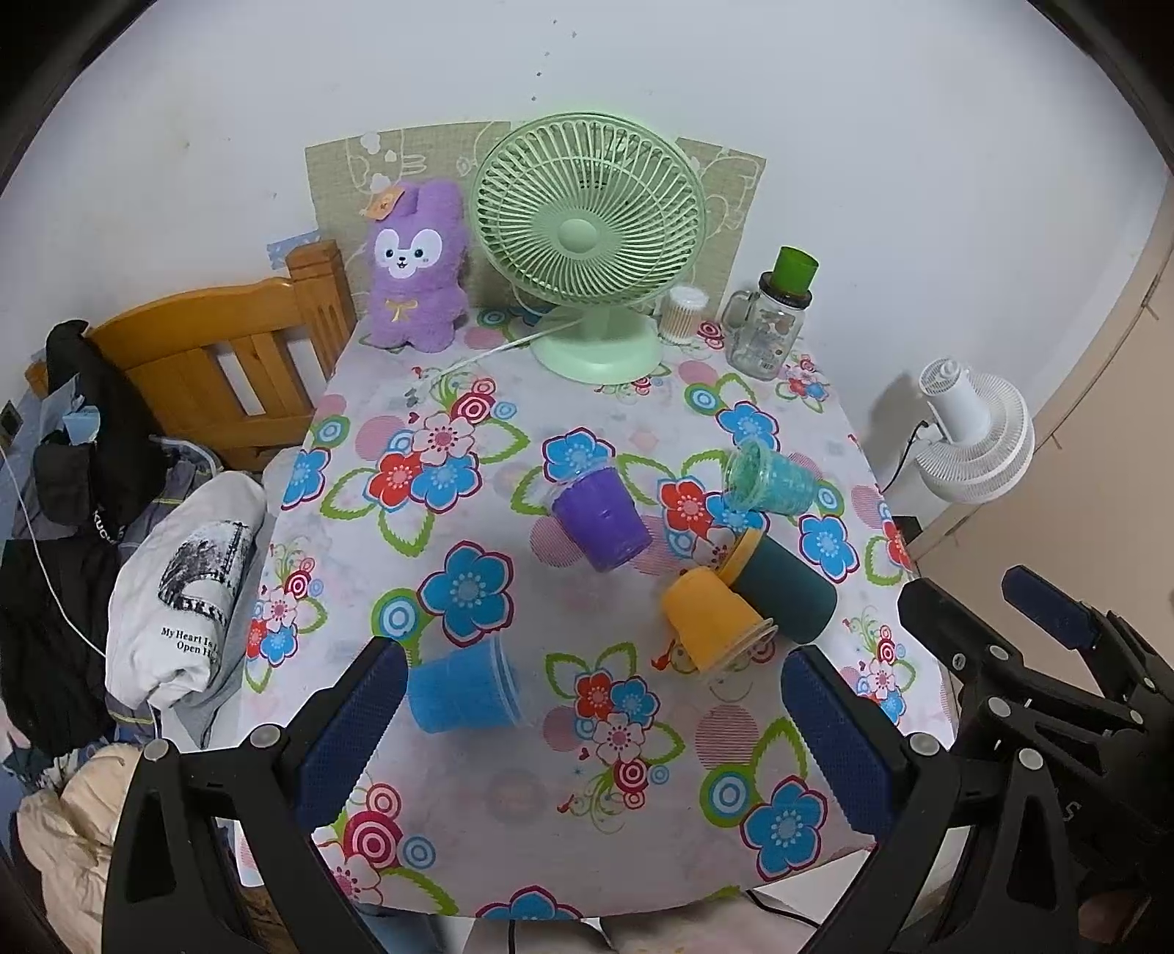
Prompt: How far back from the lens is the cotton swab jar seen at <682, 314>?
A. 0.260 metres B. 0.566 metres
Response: B. 0.566 metres

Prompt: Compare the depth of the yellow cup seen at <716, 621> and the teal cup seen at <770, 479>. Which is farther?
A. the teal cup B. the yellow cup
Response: A. the teal cup

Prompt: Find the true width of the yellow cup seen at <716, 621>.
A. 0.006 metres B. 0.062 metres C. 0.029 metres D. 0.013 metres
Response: B. 0.062 metres

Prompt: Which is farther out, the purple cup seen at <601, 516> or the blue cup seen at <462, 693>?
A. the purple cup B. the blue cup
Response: A. the purple cup

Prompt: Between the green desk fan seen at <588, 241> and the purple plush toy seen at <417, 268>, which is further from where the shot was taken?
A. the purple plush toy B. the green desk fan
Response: A. the purple plush toy

